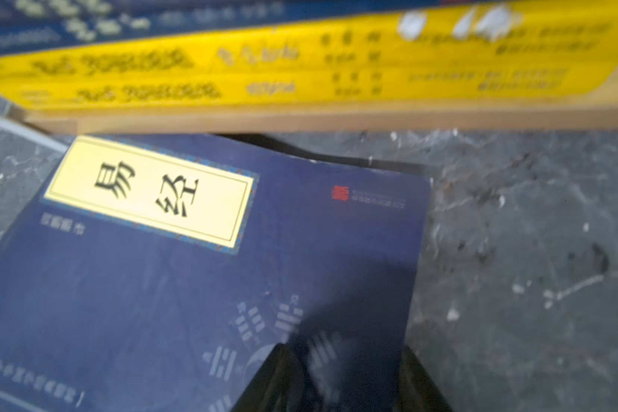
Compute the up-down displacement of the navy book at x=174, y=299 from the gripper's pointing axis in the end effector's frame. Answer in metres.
0.010 meters up.

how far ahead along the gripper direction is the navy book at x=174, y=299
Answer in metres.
0.018 meters.

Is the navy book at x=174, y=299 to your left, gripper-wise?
Yes.

